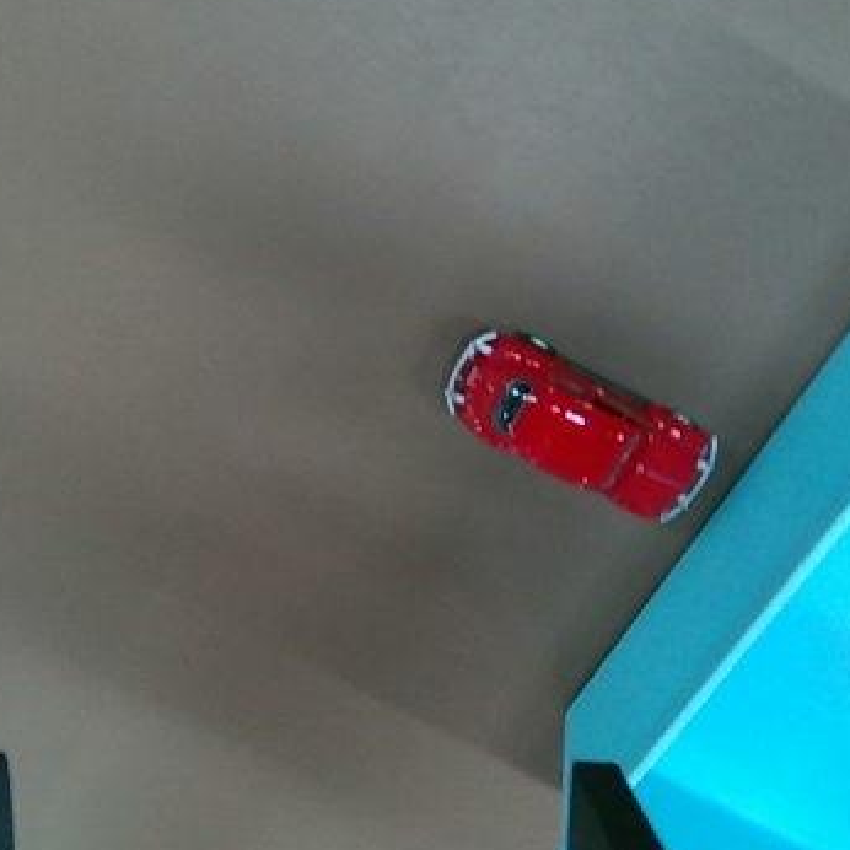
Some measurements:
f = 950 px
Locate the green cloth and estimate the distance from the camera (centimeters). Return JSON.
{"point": null, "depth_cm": null}
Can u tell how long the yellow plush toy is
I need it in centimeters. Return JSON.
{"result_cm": null}
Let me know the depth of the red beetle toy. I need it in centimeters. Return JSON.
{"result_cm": 37.6}
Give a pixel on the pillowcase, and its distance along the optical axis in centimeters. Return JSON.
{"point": null, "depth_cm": null}
